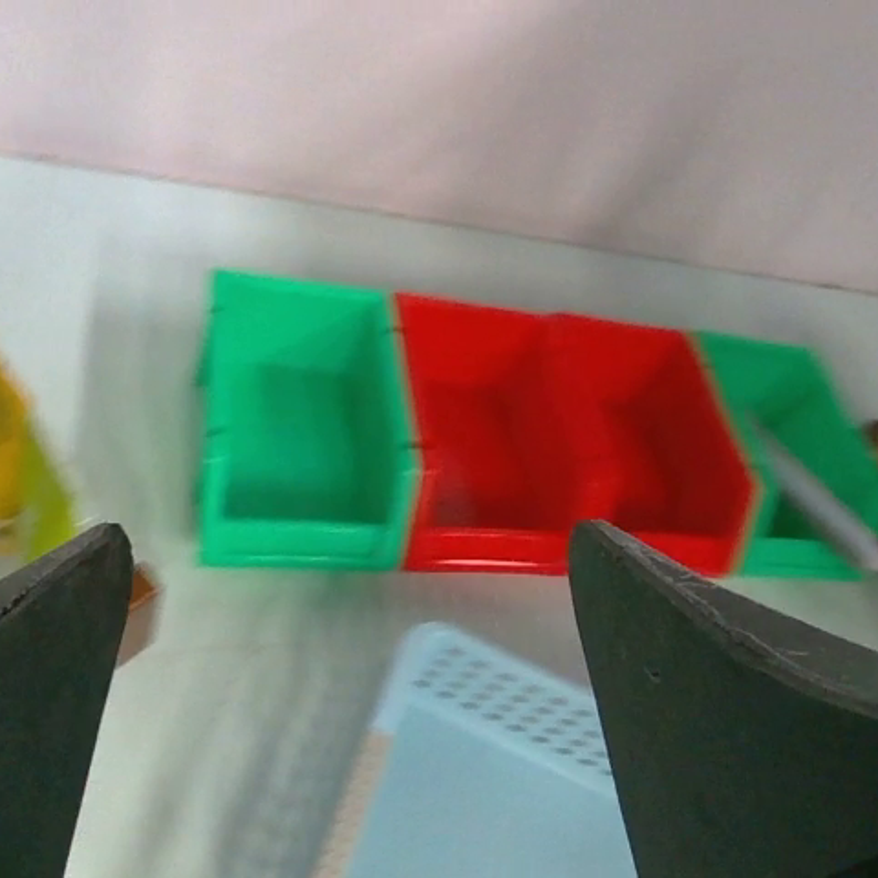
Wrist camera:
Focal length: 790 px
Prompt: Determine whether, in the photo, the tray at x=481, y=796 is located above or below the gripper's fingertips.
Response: below

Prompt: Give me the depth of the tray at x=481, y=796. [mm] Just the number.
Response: 437

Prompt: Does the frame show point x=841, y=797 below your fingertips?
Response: yes

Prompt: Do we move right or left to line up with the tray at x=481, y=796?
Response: right

